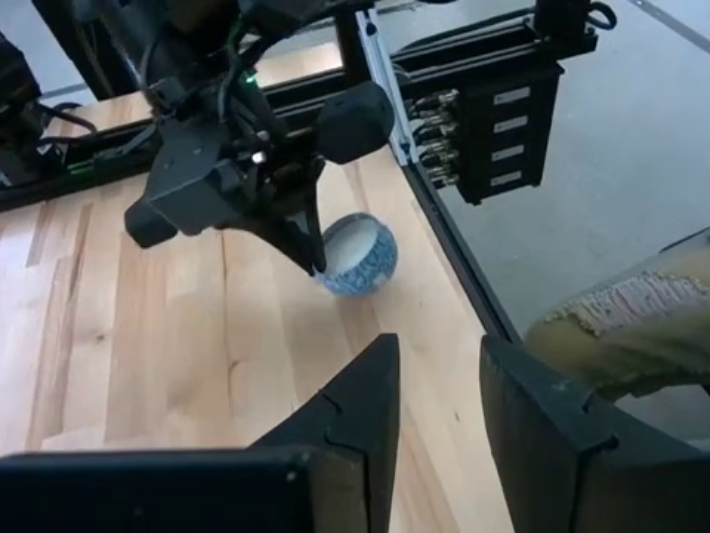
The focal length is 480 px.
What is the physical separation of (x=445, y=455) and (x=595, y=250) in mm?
1277

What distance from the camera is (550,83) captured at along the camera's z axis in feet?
1.80

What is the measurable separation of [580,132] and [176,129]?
5.768 ft

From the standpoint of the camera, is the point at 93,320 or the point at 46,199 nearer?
the point at 93,320

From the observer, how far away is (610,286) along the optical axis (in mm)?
599

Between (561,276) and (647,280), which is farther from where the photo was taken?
(561,276)

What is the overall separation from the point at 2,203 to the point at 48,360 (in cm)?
22.4

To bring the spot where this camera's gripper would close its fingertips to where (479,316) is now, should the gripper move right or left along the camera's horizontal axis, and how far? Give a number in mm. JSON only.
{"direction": "right", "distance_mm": 72}

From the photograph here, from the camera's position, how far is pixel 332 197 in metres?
0.46

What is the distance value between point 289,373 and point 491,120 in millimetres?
399

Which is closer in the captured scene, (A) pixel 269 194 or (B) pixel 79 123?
(A) pixel 269 194

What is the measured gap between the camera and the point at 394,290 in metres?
0.37

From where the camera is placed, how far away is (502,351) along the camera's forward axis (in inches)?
3.66

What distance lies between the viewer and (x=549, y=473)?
67 millimetres

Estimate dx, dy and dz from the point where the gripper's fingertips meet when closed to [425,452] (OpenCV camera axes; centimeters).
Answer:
(2.3, 9.4, 18.3)

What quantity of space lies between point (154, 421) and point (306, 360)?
11.1 cm

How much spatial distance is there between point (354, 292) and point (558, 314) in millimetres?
393

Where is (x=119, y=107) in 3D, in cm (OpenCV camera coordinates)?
(-28.8, -19.5, 61.5)

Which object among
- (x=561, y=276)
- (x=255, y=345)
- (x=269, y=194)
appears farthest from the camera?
(x=561, y=276)

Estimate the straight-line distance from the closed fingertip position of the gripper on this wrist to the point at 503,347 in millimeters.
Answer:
17

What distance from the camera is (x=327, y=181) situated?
1.551 ft

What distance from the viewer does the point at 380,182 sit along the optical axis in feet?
1.50

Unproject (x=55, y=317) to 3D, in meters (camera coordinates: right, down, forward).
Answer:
(-0.248, 0.043, 0.419)

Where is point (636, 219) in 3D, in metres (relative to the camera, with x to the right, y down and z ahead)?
(0.877, -0.146, 1.412)

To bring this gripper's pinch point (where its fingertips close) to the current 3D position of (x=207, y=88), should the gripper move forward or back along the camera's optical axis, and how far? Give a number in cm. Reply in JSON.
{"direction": "forward", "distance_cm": 16.9}

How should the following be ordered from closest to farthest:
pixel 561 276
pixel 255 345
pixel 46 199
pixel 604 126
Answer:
pixel 255 345 → pixel 46 199 → pixel 561 276 → pixel 604 126

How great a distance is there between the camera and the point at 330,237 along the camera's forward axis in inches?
14.59
